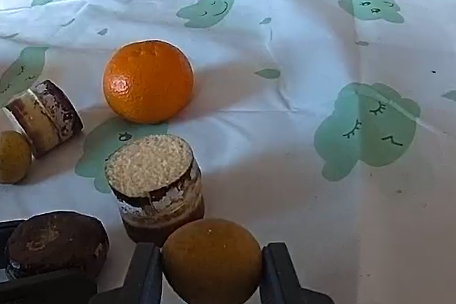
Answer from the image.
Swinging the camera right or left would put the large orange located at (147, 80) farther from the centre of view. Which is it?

Right.

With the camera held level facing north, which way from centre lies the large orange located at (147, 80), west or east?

West.

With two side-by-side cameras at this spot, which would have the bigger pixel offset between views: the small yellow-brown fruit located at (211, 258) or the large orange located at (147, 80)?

The small yellow-brown fruit.

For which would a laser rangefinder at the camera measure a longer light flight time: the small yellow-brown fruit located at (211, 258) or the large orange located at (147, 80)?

The large orange.

